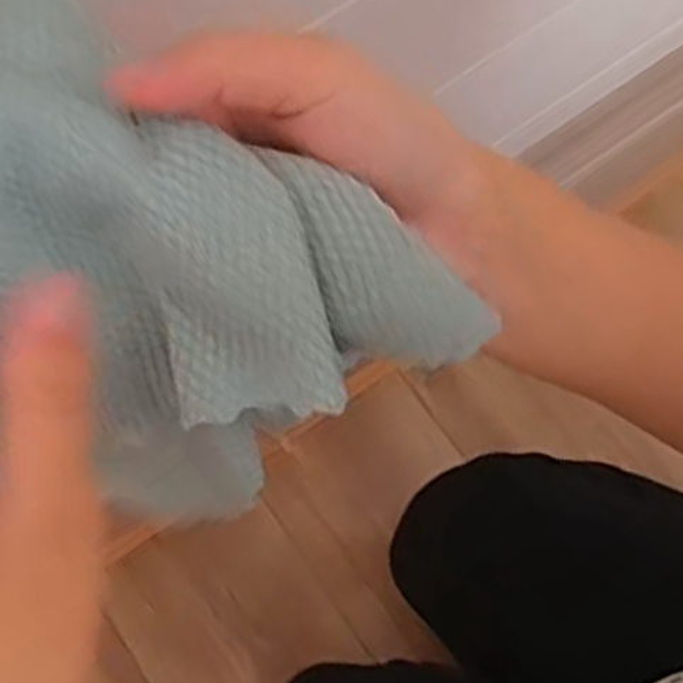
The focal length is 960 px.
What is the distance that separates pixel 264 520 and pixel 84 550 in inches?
25.59

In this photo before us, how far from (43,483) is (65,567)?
0.02 m

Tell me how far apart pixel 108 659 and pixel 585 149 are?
66.4cm

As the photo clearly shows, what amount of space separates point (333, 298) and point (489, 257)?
0.05 metres

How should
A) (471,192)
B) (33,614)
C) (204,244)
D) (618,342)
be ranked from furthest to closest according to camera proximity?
(618,342), (471,192), (204,244), (33,614)

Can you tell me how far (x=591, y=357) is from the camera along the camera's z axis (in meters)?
0.30

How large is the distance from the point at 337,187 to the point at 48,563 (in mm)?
112

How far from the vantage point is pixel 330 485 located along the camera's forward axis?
848mm

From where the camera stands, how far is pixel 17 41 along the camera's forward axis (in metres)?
0.24

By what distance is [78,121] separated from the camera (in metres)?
0.23

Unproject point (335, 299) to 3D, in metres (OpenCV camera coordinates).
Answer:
(-0.002, -0.011, 0.250)

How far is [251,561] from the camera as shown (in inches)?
33.15

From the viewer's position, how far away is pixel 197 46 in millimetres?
232

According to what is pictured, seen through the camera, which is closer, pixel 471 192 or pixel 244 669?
pixel 471 192

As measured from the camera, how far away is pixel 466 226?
267 millimetres

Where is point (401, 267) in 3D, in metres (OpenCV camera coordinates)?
(0.015, -0.019, 0.247)

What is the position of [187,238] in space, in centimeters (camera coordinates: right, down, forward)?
(-3.7, -2.5, 23.1)

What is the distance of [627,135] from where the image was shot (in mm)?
959

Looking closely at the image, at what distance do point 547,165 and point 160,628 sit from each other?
589 millimetres

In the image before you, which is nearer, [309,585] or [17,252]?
[17,252]

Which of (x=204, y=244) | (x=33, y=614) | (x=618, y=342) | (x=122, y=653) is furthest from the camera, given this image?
(x=122, y=653)

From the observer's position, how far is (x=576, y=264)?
0.945 feet

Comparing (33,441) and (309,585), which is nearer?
(33,441)
